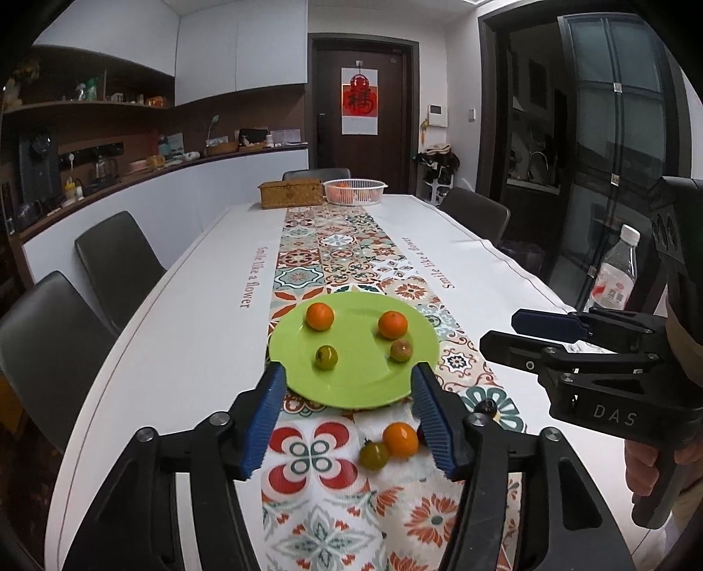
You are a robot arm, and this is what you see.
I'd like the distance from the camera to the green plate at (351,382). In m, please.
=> 0.303 metres or so.
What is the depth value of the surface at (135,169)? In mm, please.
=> It's 1158 millimetres away.
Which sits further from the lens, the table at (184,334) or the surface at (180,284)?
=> The surface at (180,284) is further away.
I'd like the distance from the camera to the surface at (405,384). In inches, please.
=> 11.1 inches, roughly.
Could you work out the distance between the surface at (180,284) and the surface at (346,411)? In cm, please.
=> Close to 46.4 centimetres.
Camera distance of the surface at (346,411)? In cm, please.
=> The surface at (346,411) sits about 27.5 centimetres away.
